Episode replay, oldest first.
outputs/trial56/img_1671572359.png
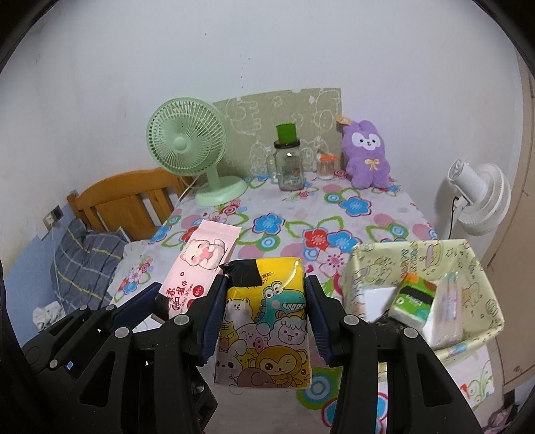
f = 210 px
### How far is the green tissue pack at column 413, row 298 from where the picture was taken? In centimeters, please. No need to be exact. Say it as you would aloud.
Twenty centimetres

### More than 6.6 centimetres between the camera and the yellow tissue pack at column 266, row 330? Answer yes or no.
Yes

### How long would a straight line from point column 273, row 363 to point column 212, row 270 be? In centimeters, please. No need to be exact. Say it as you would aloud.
Seven centimetres

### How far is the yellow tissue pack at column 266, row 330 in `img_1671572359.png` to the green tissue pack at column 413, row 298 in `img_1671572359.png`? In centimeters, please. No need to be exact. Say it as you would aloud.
Twenty-one centimetres

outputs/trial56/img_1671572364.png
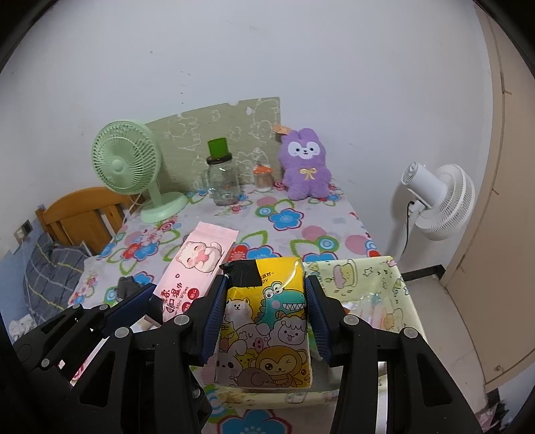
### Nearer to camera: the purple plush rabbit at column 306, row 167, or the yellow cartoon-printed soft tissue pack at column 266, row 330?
The yellow cartoon-printed soft tissue pack

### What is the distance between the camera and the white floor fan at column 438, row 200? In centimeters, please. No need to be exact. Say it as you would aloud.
Forty-nine centimetres

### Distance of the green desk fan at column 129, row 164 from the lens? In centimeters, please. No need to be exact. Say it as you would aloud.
Forty-one centimetres

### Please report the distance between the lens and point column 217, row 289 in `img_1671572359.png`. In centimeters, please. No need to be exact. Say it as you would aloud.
Ten centimetres

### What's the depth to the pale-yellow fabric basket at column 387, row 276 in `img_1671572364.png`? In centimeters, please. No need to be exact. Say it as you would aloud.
Twenty-two centimetres

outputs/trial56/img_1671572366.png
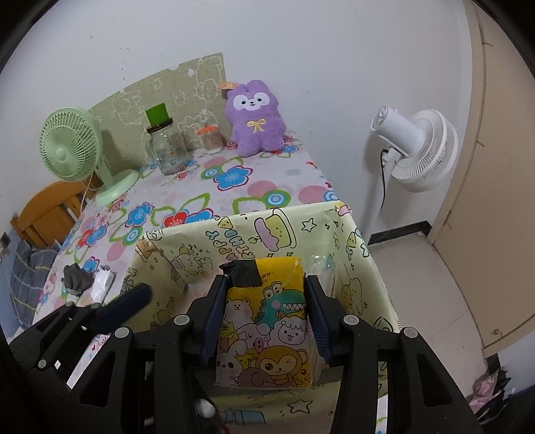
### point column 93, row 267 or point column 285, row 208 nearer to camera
Point column 285, row 208

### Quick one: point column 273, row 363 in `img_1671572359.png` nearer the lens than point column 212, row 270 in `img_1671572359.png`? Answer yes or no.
Yes

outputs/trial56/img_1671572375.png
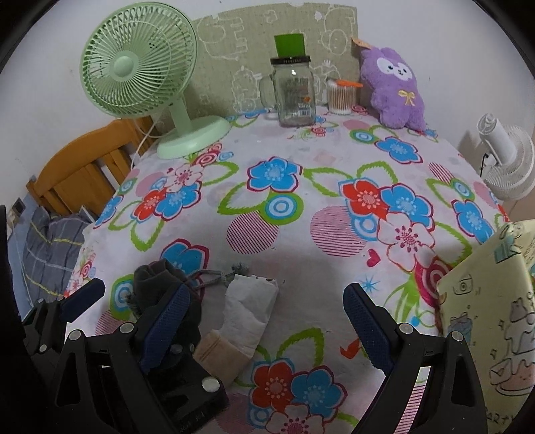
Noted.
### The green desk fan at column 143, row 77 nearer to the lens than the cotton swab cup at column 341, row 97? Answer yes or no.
Yes

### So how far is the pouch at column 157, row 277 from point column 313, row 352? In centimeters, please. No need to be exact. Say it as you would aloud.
Thirteen centimetres

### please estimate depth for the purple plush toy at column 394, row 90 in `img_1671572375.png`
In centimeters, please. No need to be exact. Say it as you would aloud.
Twenty-eight centimetres

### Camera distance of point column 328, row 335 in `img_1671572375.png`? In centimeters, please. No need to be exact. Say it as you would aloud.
Thirteen centimetres

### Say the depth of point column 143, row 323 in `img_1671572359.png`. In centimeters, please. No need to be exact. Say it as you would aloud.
Twenty-nine centimetres

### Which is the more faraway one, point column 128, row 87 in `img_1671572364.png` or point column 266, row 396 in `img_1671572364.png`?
Point column 128, row 87 in `img_1671572364.png`

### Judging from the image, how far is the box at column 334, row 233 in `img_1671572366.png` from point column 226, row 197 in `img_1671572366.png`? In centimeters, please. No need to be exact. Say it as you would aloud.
Twenty-four centimetres

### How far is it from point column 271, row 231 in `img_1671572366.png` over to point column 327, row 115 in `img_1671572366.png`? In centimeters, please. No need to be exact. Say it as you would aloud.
Fifty-six centimetres

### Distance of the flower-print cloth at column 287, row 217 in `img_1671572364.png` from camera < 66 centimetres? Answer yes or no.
Yes

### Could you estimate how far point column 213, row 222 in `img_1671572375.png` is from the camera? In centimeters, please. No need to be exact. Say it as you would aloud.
Twenty-three centimetres

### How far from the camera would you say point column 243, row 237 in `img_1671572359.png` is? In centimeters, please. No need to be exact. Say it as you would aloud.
Forty-five centimetres

